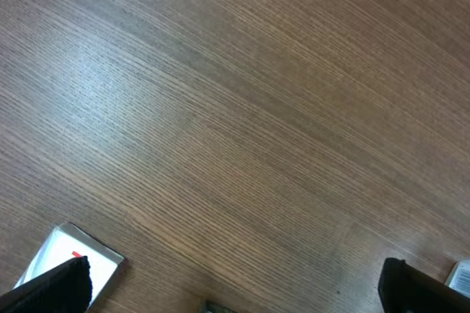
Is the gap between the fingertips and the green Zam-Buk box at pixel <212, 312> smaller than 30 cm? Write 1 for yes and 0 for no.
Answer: 1
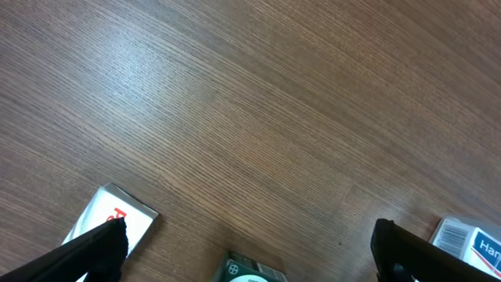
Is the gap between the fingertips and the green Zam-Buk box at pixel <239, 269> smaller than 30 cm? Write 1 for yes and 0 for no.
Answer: 1
